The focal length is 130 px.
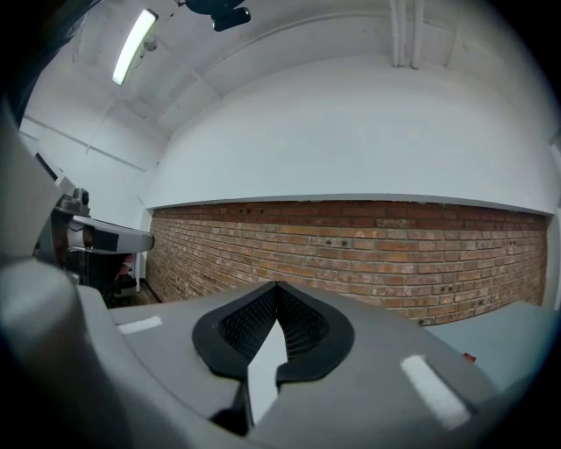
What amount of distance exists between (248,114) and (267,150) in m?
0.613

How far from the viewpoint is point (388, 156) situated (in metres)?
0.506

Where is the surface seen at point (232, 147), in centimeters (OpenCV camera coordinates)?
(-38.9, -60.2, 99.2)

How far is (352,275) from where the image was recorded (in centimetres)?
59.8

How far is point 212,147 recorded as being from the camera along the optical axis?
114.0cm

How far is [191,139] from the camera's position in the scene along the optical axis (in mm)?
1487

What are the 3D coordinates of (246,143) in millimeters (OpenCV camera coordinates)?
(-252, -593, 927)

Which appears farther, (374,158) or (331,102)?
(331,102)

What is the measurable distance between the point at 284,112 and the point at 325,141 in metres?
0.476

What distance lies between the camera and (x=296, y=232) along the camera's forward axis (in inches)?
30.48

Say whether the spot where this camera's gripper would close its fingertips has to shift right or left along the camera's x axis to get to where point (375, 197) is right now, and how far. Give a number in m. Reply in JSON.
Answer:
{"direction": "right", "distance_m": 0.475}

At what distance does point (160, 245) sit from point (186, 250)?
82.9 centimetres

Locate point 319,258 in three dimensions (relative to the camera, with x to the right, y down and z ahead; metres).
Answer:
(0.221, 0.212, 0.689)

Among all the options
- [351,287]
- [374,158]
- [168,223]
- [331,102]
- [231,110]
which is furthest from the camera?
[168,223]

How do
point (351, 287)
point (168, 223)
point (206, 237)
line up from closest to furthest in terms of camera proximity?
point (351, 287) < point (206, 237) < point (168, 223)

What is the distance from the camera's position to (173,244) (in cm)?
134.9

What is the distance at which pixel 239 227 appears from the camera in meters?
0.959

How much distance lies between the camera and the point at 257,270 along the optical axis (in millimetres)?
824

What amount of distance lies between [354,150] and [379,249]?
20.74 inches

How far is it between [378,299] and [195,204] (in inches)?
61.89

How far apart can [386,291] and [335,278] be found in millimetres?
278

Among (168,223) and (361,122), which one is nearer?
(361,122)

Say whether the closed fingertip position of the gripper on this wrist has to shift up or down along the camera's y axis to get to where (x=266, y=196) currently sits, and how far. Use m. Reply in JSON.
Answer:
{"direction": "up", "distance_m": 0.184}

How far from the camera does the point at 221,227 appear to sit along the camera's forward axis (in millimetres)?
1041

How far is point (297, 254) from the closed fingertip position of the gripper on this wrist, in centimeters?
66.4

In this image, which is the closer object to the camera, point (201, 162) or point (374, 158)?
point (374, 158)

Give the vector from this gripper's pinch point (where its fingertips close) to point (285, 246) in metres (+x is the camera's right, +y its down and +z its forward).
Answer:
(0.044, 0.112, 0.677)
